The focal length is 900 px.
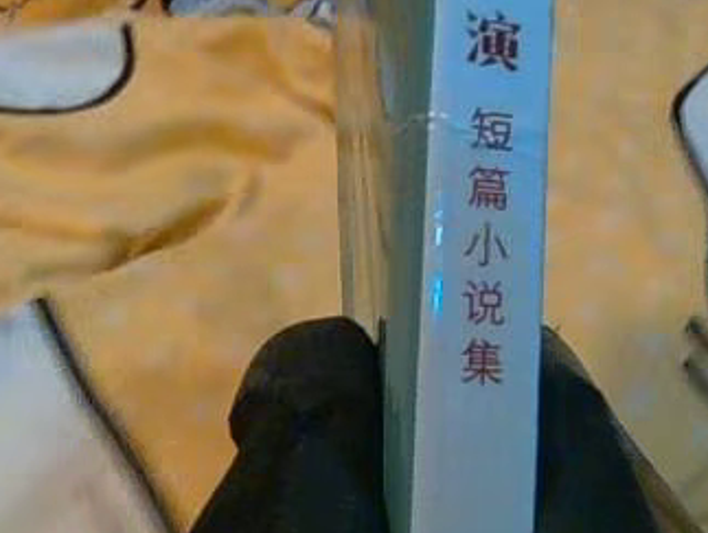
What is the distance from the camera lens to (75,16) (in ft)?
2.02

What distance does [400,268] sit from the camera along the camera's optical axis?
0.221 ft

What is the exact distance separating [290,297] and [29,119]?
17.8cm

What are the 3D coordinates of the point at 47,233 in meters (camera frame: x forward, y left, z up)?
(0.368, 0.126, 0.013)

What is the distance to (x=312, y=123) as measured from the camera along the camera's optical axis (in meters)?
0.43

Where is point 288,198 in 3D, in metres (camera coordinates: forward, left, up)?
(0.392, 0.029, 0.029)

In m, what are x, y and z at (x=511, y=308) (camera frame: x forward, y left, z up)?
(0.062, -0.011, -0.003)

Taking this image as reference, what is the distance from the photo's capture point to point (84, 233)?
369mm

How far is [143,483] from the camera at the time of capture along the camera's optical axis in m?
0.26

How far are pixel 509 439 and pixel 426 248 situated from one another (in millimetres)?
14

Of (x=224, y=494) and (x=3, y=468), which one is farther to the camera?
(x=3, y=468)

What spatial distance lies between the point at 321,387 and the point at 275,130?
364 mm

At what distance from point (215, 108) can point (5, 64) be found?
11.6 cm

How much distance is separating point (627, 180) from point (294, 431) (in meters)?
0.35

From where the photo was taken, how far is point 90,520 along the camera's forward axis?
256 mm

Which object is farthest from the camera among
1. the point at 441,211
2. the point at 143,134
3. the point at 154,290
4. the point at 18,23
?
the point at 18,23

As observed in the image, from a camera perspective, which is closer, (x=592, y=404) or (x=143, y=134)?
(x=592, y=404)

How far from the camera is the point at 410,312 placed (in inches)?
2.53

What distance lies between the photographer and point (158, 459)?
0.883 ft

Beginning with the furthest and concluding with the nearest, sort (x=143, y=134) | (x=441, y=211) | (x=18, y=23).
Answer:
(x=18, y=23) → (x=143, y=134) → (x=441, y=211)

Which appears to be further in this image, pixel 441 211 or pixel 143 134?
pixel 143 134

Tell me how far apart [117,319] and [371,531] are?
0.27m

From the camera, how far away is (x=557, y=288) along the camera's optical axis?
357 mm
